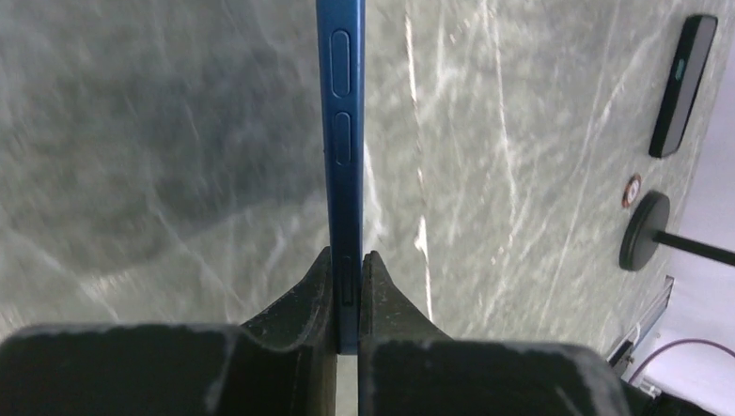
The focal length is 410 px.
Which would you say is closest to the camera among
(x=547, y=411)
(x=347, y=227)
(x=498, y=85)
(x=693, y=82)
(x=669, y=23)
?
(x=547, y=411)

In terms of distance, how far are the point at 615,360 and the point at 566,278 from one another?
36.4 centimetres

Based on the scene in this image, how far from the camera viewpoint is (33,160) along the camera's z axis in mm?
118

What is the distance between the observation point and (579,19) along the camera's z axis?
28.0 cm

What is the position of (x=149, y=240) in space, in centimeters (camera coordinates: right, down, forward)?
(-7.8, 1.2, 14.5)

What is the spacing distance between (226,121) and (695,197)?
31.25 inches

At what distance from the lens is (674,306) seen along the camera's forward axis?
0.79m

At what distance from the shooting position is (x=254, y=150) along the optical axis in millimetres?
160

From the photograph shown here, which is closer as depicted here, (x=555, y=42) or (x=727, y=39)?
(x=555, y=42)

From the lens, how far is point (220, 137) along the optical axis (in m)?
0.15

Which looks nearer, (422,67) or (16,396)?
(16,396)

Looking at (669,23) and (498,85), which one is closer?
(498,85)

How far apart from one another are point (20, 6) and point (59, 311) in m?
0.09

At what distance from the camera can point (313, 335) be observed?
0.241ft

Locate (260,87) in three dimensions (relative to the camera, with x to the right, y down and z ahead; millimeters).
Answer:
(-40, -45, 154)

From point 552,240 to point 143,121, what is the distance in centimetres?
33.7

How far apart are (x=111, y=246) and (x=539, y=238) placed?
1.024 ft

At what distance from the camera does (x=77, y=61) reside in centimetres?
11.8

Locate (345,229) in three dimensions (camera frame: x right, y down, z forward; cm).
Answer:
(-0.6, 0.6, 10.4)

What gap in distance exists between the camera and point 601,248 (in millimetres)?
450

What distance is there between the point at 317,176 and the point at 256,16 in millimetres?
68

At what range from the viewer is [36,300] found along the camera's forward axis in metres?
0.13

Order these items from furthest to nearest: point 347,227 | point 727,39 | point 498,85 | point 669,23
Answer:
point 727,39, point 669,23, point 498,85, point 347,227
